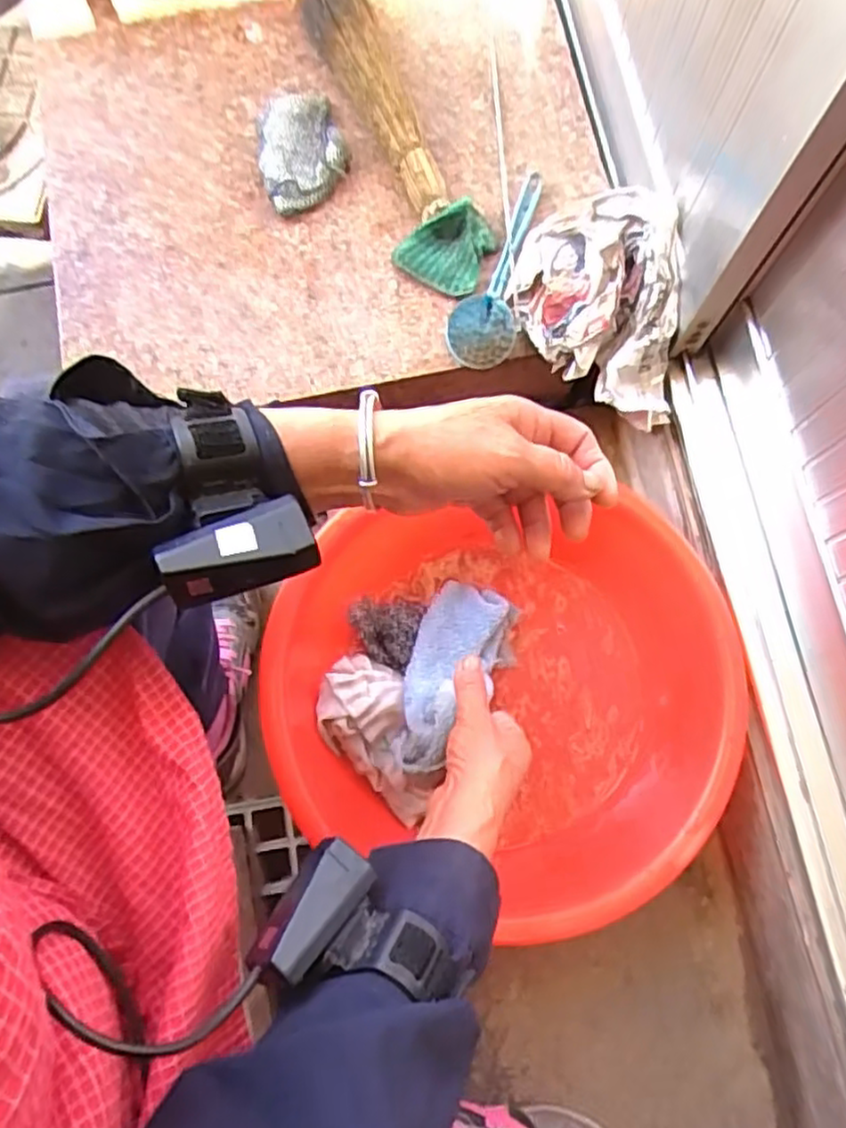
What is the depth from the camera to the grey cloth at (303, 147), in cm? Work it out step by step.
Edge pixels: (303, 92), (303, 213)
Actual size across the line of sight ≈ 11.3 cm
Size in the image = 213 - 92 = 121 px
Focal length ≈ 710 px
Depth = focal length · actual size / size in the image = 710 · 11.3 / 121 = 66.3 cm
